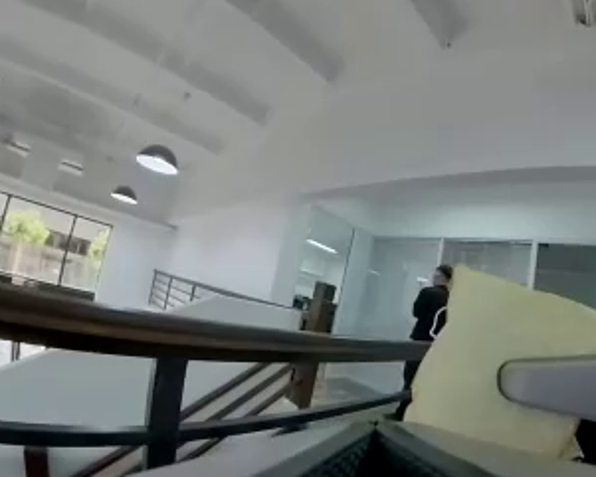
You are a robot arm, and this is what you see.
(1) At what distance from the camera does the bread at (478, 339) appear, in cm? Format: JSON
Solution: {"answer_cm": 15.3}
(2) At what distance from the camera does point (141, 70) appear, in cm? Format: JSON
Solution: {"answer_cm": 368.5}
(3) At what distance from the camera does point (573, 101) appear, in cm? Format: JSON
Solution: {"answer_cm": 133.4}
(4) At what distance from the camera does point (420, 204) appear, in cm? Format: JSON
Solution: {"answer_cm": 386.8}
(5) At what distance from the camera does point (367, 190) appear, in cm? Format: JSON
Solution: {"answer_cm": 255.0}
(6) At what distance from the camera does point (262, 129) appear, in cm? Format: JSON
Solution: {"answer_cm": 444.6}
